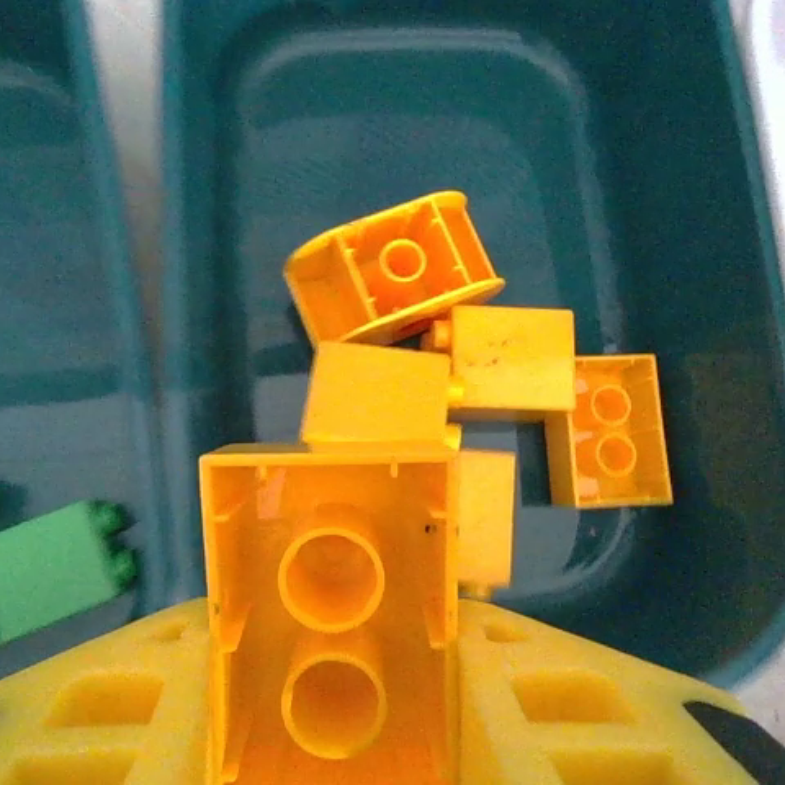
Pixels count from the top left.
Up or down in the image: which way must the green lego at pixel (48, 568) move to reach the yellow-orange lego at pixel (390, 270)? Answer: up
Which side of the image should the green lego at pixel (48, 568) move toward to become horizontally centred? Answer: right
With respect to the green lego at pixel (48, 568), does the yellow lego at pixel (512, 355) appear down or up in the frame? Answer: up
